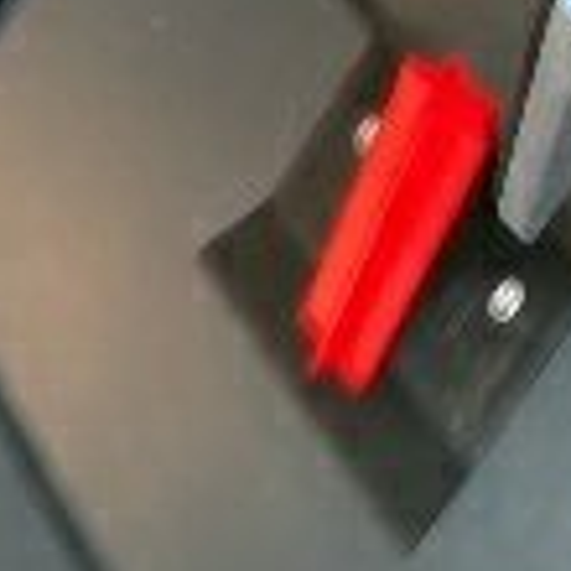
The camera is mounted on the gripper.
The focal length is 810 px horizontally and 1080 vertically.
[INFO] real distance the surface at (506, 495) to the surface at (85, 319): 7.9 inches
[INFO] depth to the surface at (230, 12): 14.7 inches
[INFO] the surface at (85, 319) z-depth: 15.5 inches
